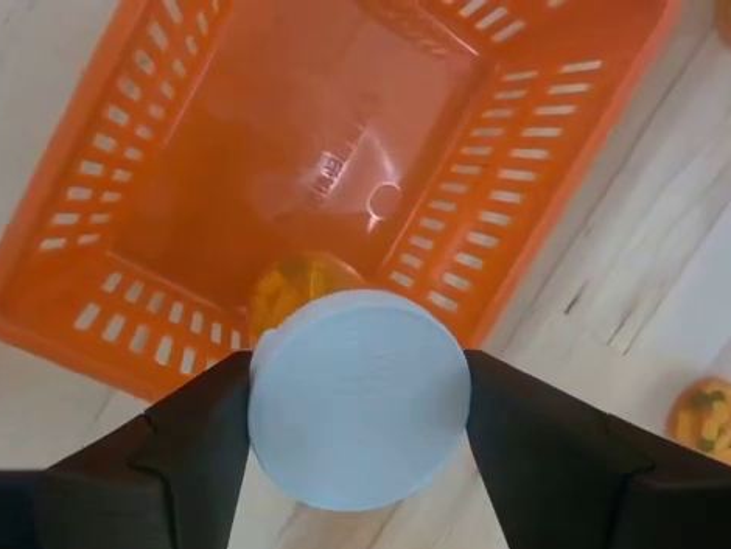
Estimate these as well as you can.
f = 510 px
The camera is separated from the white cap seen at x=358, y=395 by 9.4 cm.
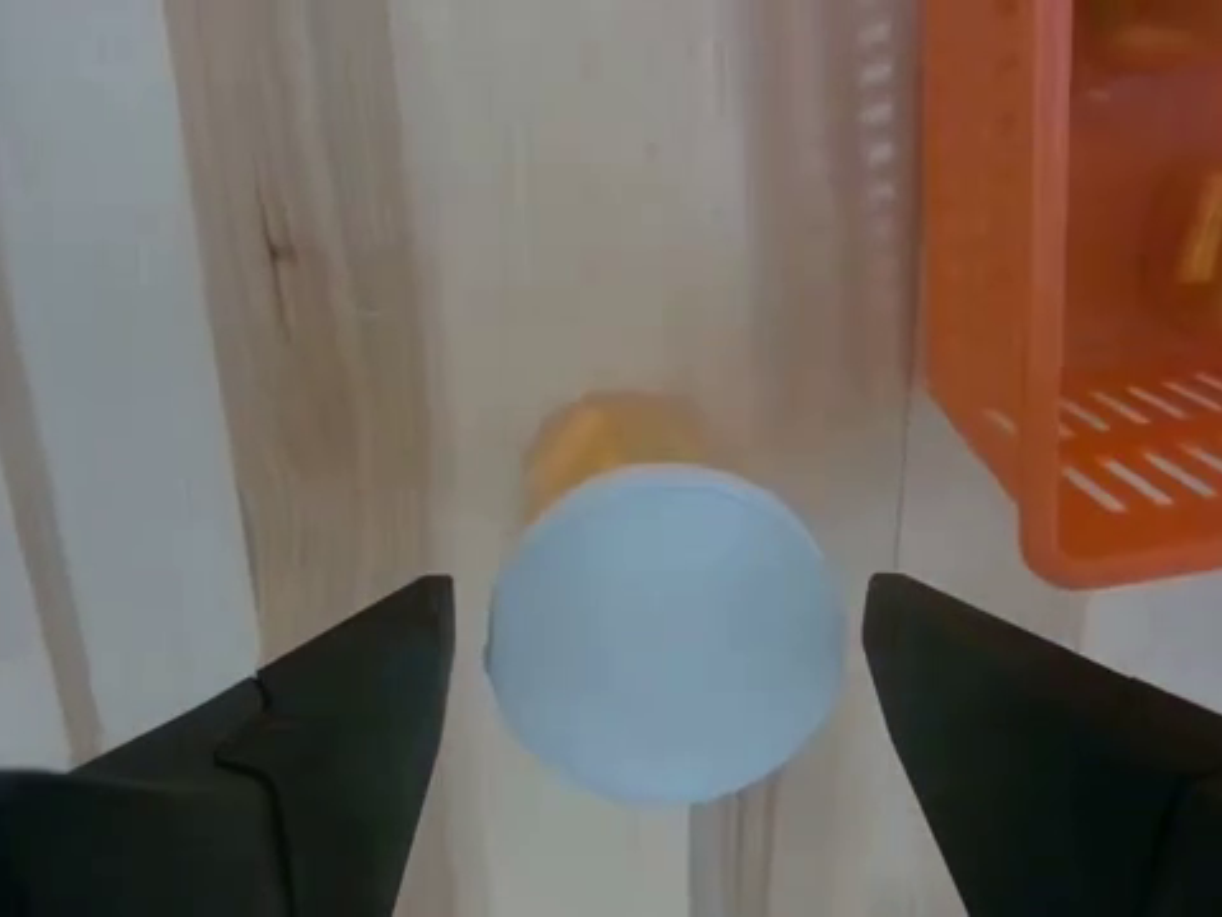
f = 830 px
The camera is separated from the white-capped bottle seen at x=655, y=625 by 9.9 cm.
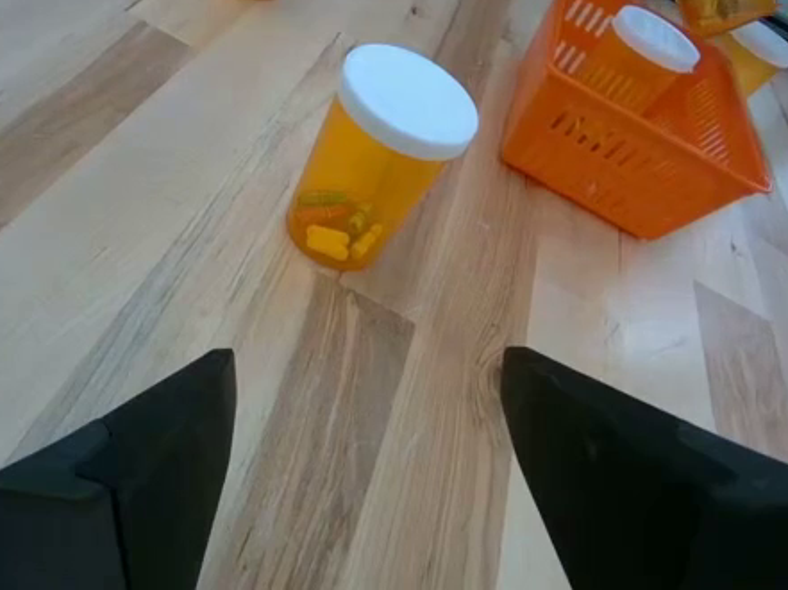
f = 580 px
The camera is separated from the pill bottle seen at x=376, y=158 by 17.1 cm.
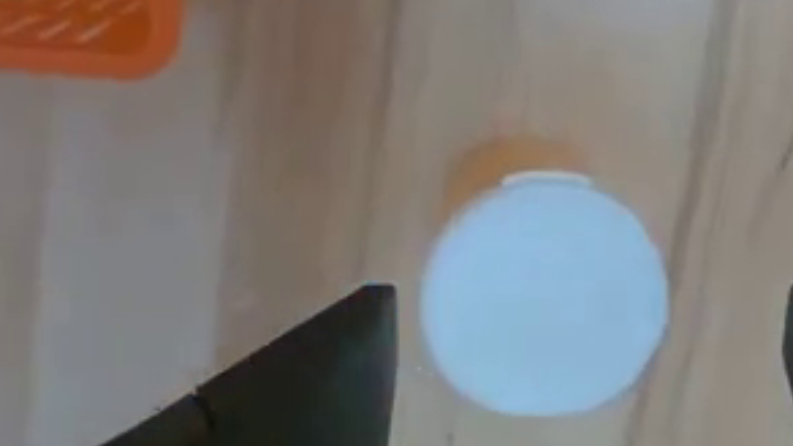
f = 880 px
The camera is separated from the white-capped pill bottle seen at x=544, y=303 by 15.8 cm.
